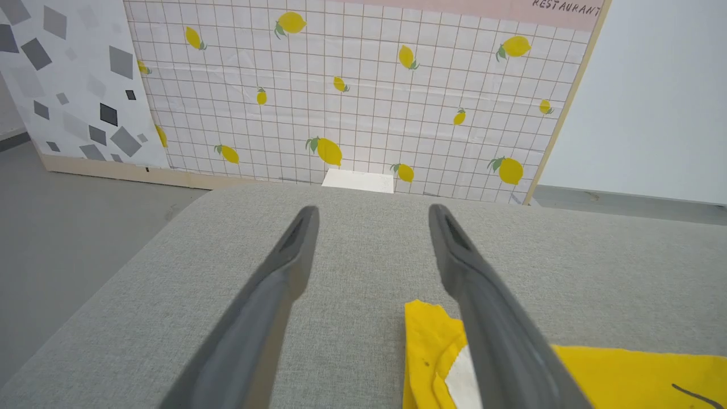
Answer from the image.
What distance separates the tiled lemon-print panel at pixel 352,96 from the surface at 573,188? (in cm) It comes to 95.9 cm.
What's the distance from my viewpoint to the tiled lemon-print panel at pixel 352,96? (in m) It's 0.821 m away.
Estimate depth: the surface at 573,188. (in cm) Around 110.4 cm.
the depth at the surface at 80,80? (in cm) 84.7 cm or so.
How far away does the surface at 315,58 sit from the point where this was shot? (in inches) Close to 30.4 in.
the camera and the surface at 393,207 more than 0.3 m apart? yes
